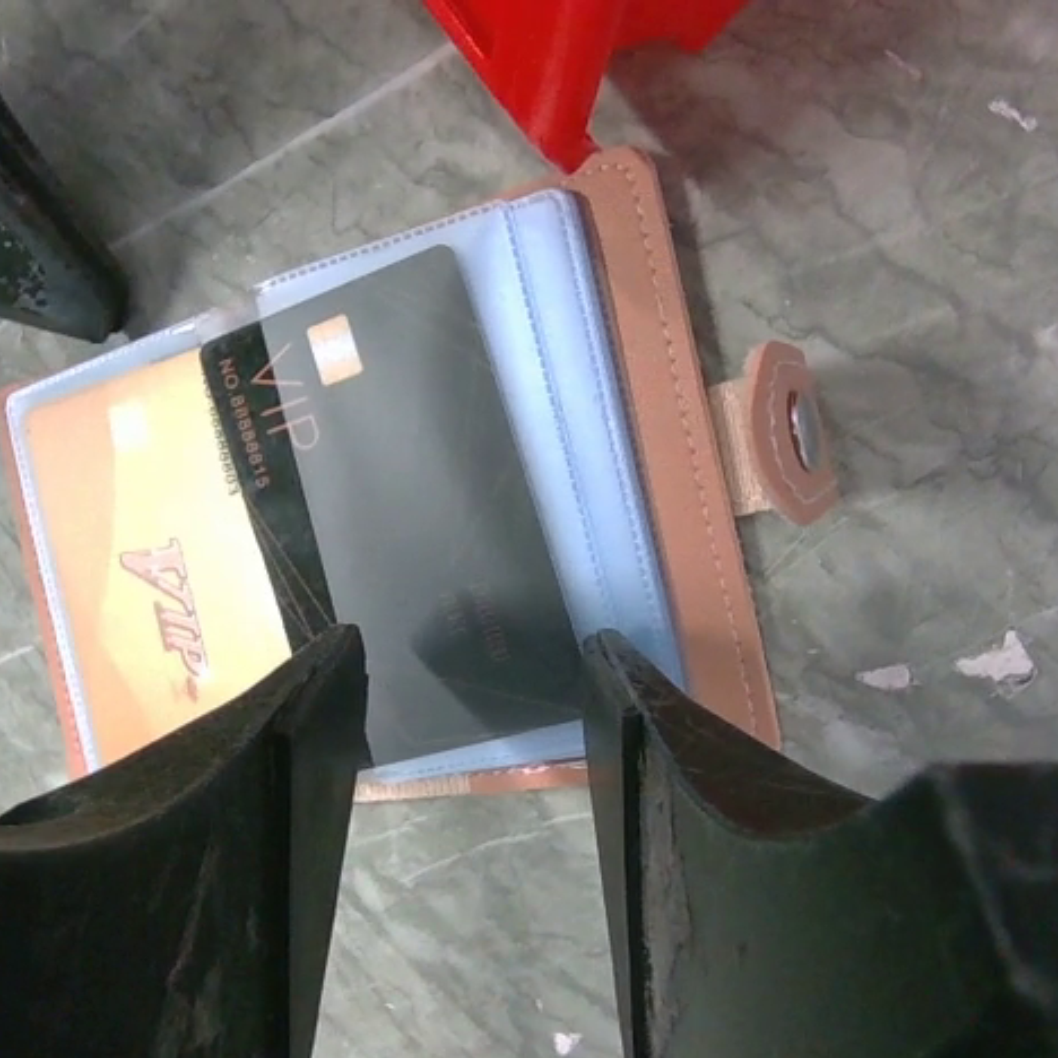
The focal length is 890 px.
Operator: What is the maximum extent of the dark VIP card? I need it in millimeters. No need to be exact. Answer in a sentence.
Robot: It's 84 mm long.
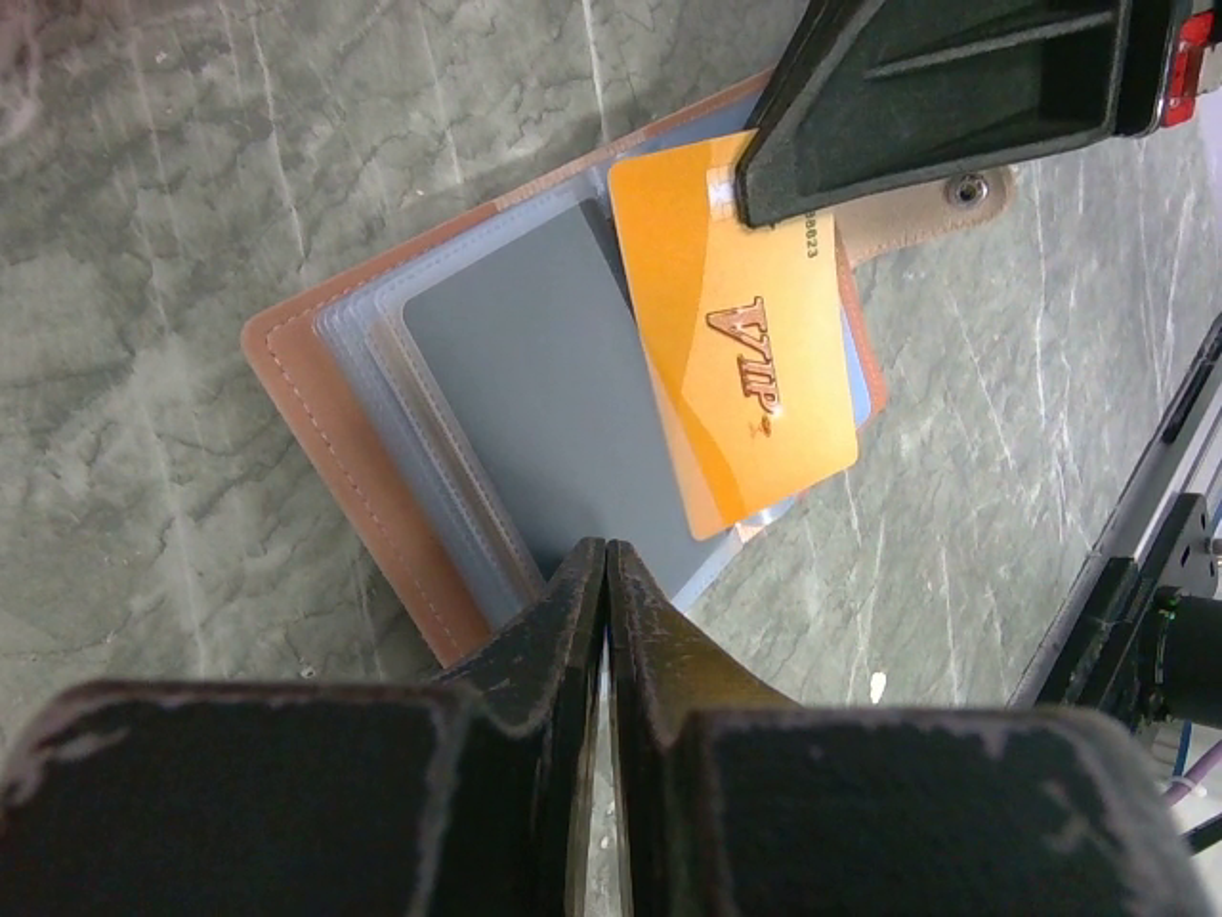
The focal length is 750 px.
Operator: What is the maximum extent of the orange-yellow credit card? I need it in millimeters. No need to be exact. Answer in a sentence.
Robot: It's 83 mm long.
